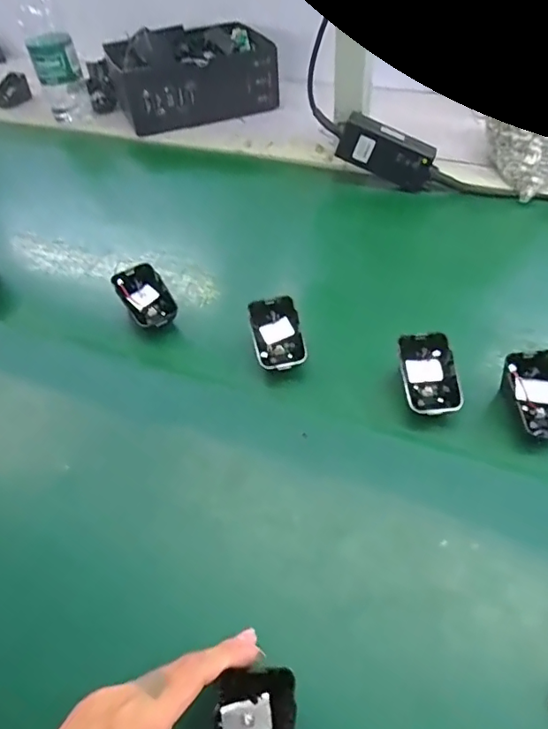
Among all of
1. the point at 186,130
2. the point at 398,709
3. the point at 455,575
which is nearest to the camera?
the point at 398,709

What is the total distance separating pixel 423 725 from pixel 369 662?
0.042m

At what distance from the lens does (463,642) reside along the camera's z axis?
0.315 m

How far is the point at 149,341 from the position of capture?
512 millimetres

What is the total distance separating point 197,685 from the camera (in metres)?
0.261

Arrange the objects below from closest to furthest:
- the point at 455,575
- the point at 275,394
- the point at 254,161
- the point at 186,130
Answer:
the point at 455,575 < the point at 275,394 < the point at 254,161 < the point at 186,130

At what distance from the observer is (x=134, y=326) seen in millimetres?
518

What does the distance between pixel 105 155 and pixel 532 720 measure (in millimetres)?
939

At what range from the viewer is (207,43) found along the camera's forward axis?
83.9 cm

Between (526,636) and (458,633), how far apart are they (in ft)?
0.129

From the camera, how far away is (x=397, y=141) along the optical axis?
0.628 meters

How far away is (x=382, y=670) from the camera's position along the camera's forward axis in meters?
0.318

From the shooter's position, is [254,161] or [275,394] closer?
[275,394]

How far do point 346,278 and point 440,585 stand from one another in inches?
20.85

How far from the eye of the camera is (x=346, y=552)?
355 mm

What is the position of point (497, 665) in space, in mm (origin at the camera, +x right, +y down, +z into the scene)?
(131, 177, 305)

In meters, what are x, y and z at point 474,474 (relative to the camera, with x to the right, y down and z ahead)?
(0.148, 0.081, 0.385)

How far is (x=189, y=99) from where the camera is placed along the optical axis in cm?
79.3

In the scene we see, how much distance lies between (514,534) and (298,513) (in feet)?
0.485

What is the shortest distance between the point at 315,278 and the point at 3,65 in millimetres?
899

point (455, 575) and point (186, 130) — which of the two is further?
point (186, 130)

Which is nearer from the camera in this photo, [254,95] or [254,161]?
[254,161]

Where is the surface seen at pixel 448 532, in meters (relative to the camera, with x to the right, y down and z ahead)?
(0.119, 0.115, 0.356)
